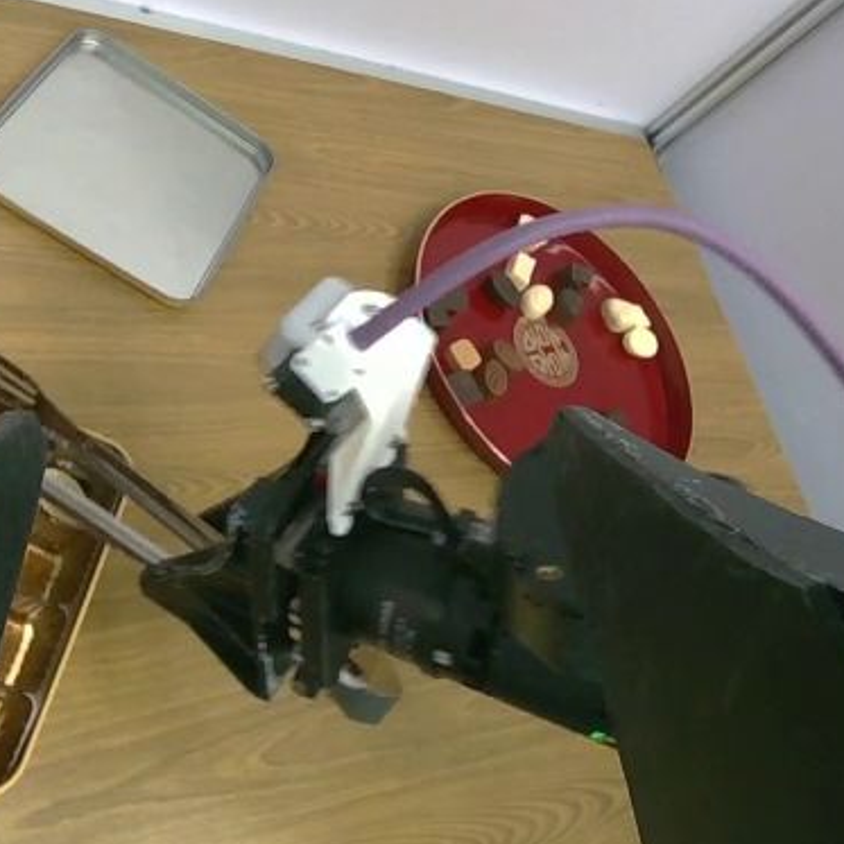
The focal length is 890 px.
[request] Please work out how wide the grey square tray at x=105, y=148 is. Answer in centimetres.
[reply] 18.8 cm
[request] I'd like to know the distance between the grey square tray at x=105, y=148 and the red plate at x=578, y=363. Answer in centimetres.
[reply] 44.0 cm
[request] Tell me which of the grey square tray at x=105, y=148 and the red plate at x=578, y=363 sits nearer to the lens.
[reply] the grey square tray
